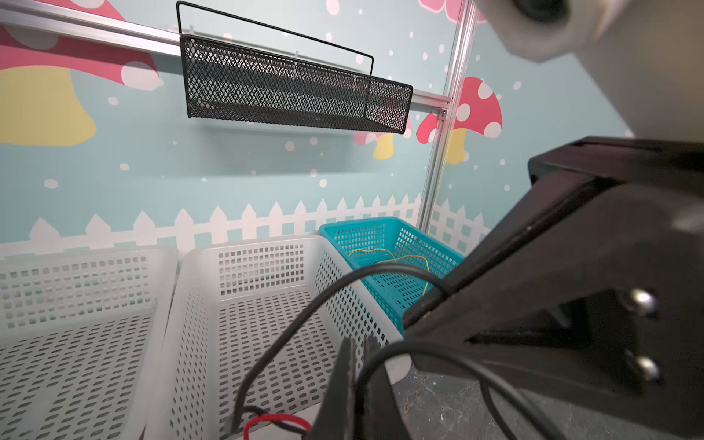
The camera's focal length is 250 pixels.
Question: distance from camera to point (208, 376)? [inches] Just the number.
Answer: 13.3

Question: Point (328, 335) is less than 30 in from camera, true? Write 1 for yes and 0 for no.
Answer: 1

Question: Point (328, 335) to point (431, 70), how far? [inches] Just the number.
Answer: 27.6

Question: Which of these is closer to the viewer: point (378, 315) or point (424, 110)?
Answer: point (378, 315)

